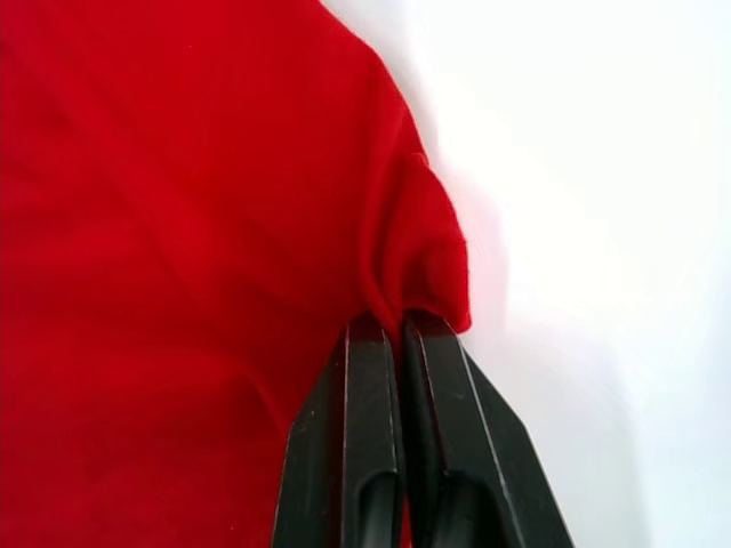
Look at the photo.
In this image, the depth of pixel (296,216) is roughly 9.7 cm.
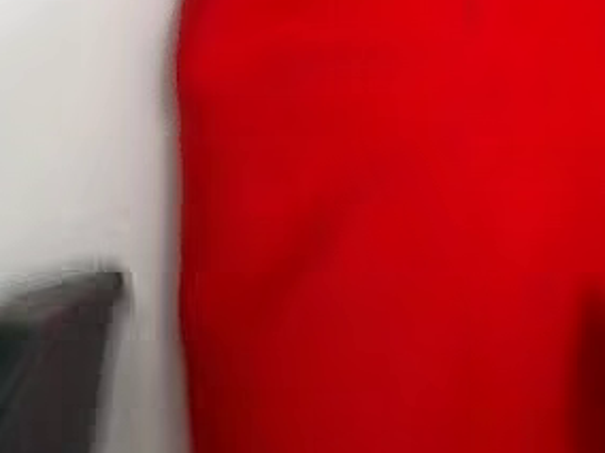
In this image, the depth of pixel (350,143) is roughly 11.4 cm.
